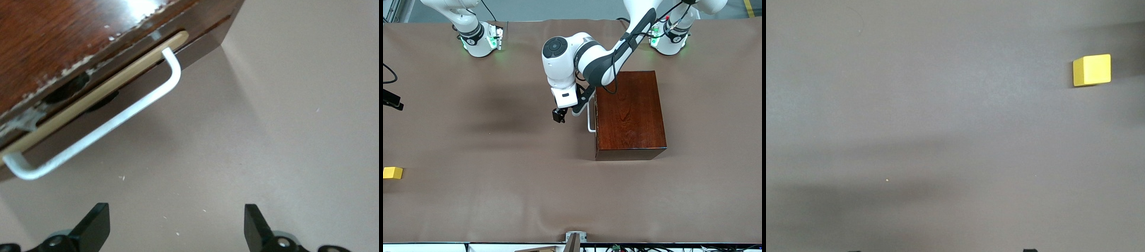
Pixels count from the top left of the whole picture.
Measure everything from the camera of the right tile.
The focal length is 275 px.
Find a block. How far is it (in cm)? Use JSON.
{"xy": [1091, 70], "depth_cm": 49.3}
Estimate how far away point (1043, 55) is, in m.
0.537
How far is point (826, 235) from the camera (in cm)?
60.0
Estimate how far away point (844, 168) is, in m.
0.576
